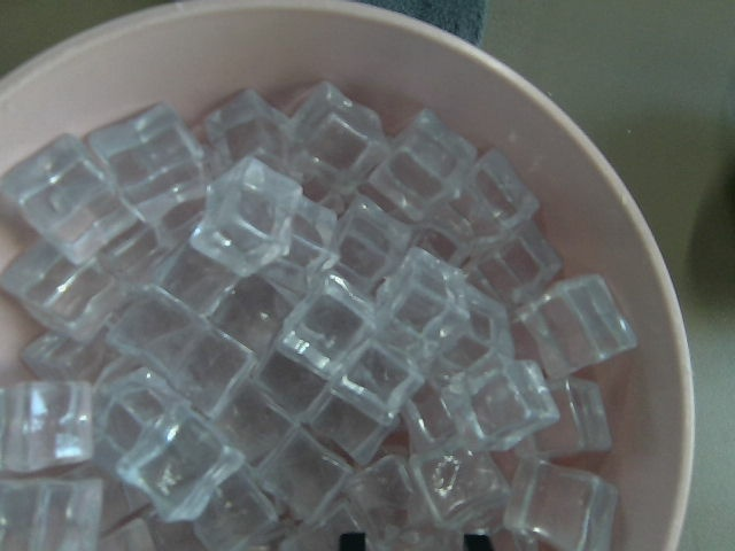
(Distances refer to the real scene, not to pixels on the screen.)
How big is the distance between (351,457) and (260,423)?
0.100 feet

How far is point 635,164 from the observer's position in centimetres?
25.7

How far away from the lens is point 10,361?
0.490ft

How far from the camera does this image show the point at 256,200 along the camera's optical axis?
0.484 ft

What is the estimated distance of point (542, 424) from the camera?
0.509 ft

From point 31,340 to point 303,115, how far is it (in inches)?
4.03

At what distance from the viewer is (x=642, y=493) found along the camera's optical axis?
5.69 inches

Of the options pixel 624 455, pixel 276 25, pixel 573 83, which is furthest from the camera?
pixel 573 83

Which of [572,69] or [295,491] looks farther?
[572,69]

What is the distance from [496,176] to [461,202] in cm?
1.3

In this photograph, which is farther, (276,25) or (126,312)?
(126,312)

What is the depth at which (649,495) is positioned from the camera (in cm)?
14.3

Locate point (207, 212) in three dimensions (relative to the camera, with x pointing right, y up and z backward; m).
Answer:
(-0.045, 0.017, -0.148)

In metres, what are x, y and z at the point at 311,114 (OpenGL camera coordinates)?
(-0.016, 0.046, -0.152)

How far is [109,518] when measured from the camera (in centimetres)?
15.1

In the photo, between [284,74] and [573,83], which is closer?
[284,74]

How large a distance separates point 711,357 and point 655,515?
146 millimetres

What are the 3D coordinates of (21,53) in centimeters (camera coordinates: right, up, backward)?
(-13.8, 8.8, -21.0)

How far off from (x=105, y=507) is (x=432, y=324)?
107 mm

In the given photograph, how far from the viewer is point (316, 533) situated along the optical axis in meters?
0.163

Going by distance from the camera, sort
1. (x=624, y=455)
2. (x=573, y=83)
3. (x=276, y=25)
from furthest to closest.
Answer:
1. (x=573, y=83)
2. (x=624, y=455)
3. (x=276, y=25)

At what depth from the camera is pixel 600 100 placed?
0.256 meters

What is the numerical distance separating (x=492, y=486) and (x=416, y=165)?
100 millimetres
